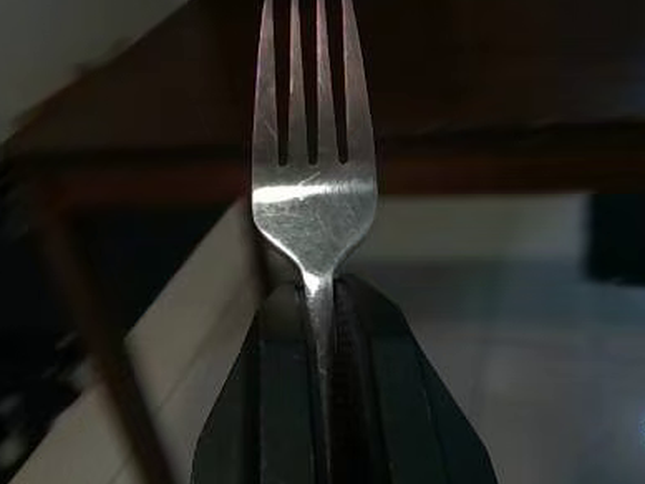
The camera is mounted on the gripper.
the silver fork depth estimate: 11.5 centimetres
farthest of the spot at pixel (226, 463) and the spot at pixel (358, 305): the spot at pixel (358, 305)
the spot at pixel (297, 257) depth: 11.0 centimetres
